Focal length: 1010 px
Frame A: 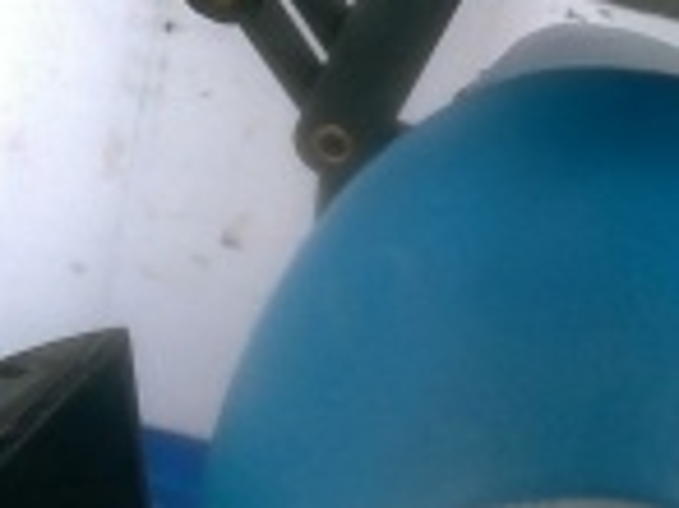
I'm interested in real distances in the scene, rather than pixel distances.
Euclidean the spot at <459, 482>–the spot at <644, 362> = 1.4 centimeters.
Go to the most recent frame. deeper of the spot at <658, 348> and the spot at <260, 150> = The spot at <260, 150>.
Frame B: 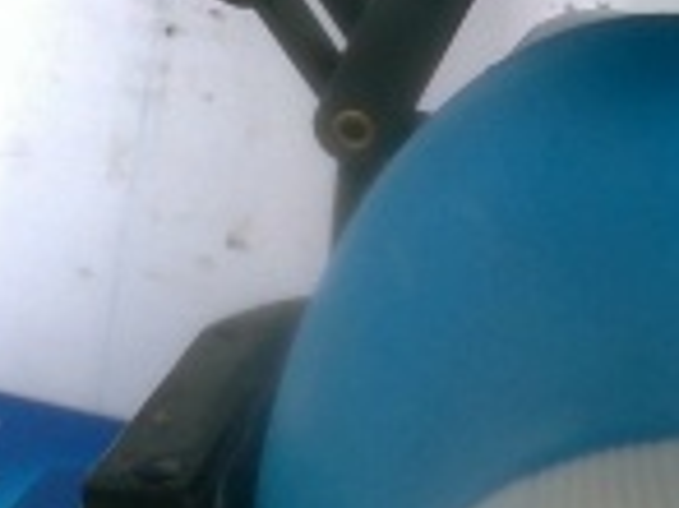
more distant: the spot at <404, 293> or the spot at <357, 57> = The spot at <357, 57>.
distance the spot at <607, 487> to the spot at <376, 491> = 1.9 centimeters.
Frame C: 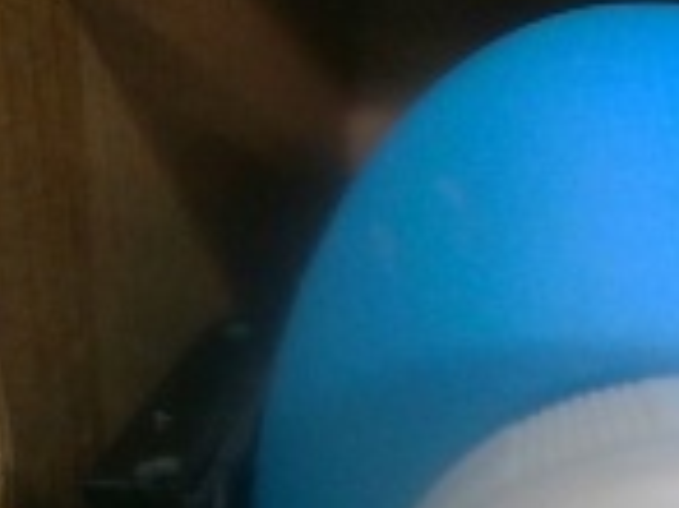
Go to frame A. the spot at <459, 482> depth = 6.0 centimeters.
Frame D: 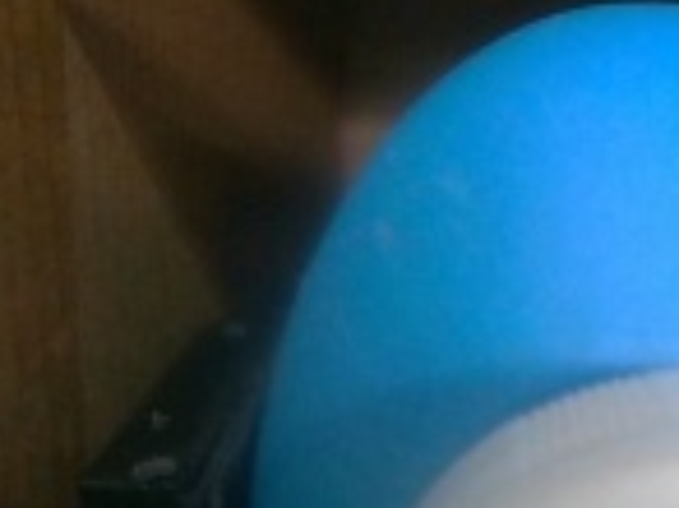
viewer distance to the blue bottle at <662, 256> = 7.0 centimeters.
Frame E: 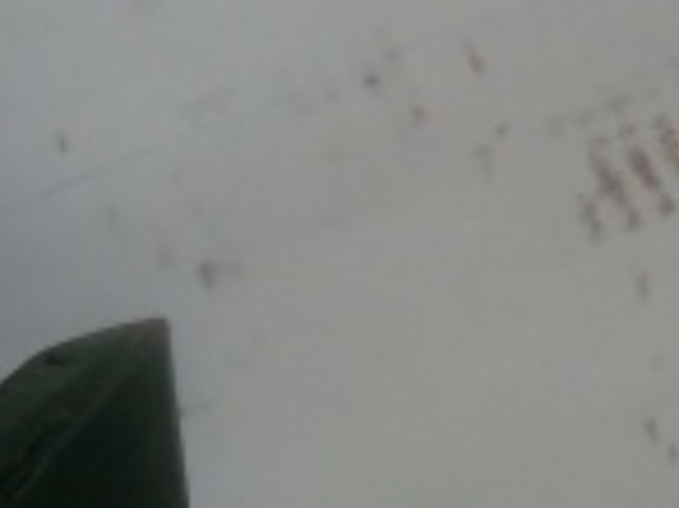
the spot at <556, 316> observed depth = 30.5 centimeters.
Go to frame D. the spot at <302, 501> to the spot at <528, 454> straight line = 2.3 centimeters.
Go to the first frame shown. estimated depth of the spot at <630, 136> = 7.1 centimeters.
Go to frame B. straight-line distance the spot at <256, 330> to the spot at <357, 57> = 2.8 centimeters.
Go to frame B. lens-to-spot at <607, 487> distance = 5.5 centimeters.
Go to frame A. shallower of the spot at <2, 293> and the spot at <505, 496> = The spot at <505, 496>.
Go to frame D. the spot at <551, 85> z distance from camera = 7.5 centimeters.
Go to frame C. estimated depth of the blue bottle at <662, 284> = 6.9 centimeters.
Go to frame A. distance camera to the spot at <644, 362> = 6.1 centimeters.
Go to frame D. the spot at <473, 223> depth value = 7.4 centimeters.
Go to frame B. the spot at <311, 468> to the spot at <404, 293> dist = 1.5 centimeters.
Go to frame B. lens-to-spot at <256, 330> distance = 9.9 centimeters.
